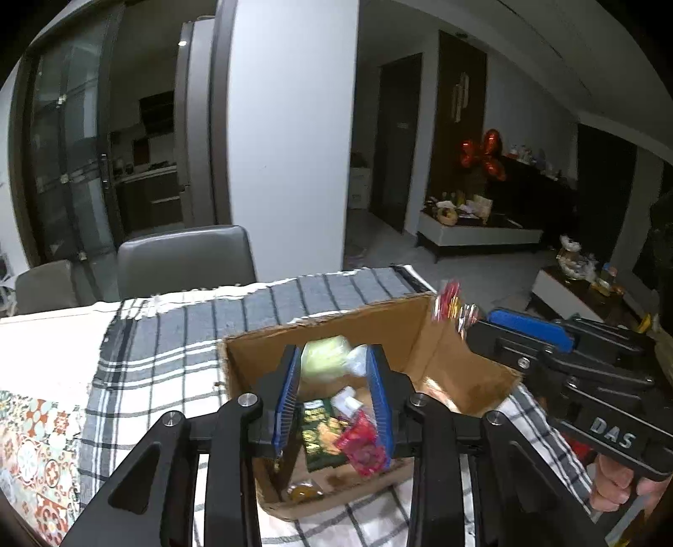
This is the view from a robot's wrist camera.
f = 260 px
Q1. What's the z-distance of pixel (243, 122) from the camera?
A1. Looks like 38 in.

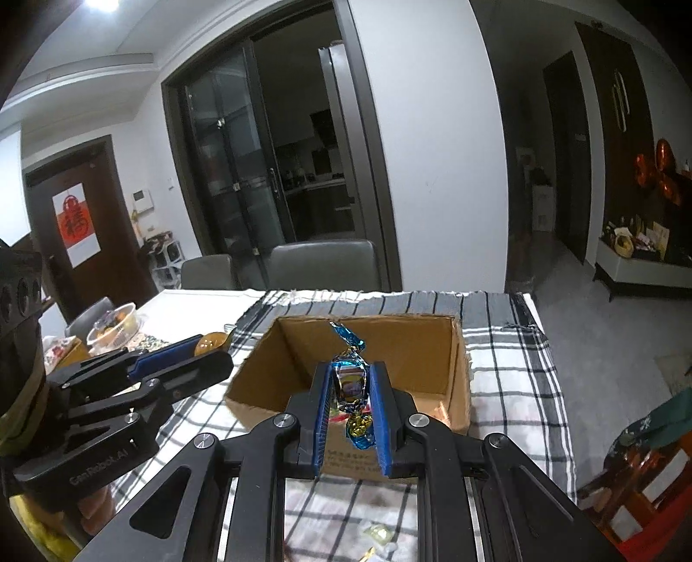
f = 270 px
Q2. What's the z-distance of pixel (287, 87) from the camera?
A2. Looks like 110 in.

